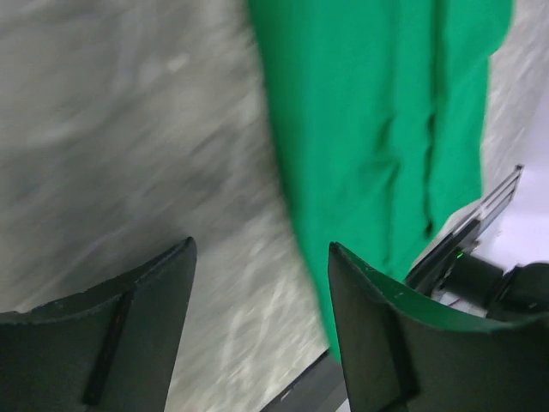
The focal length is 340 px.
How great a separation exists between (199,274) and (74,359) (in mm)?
101

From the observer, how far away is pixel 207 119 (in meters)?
0.13

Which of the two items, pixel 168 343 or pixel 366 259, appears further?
pixel 366 259

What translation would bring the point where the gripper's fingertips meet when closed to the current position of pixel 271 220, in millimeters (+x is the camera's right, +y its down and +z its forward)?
(5, -11, 35)

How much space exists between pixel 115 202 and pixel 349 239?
168mm

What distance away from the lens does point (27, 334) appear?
5.0cm

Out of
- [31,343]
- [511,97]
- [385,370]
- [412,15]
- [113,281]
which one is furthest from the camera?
[511,97]

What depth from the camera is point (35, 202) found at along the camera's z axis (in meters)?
0.10

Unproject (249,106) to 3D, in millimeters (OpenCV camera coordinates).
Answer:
(-10, -44, 146)

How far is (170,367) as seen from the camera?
0.12 meters

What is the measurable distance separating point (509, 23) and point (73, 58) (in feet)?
1.04

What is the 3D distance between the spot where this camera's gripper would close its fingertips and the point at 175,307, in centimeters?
4.4

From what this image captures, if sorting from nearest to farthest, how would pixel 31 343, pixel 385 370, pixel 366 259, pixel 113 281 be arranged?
pixel 31 343 < pixel 385 370 < pixel 113 281 < pixel 366 259

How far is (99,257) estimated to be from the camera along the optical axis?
0.12m

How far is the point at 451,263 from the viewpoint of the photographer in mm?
432

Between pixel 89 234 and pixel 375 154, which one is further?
pixel 375 154

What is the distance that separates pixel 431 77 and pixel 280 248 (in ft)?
0.54

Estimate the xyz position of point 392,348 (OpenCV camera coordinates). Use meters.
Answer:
(0.024, 0.029, 0.068)

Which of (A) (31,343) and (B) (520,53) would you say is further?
(B) (520,53)

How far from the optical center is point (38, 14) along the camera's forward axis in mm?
88

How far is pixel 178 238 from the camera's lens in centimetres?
14.7

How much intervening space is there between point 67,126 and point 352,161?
154 millimetres

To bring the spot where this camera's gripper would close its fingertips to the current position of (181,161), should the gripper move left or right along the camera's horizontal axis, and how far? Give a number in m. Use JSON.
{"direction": "left", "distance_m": 0.031}

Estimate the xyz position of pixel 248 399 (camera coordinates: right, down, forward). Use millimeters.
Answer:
(-18, 138, 241)

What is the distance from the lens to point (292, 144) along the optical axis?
0.16m

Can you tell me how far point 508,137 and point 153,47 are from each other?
50.8 cm

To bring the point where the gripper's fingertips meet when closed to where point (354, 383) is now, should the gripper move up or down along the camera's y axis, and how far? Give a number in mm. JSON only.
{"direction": "down", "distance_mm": 35}
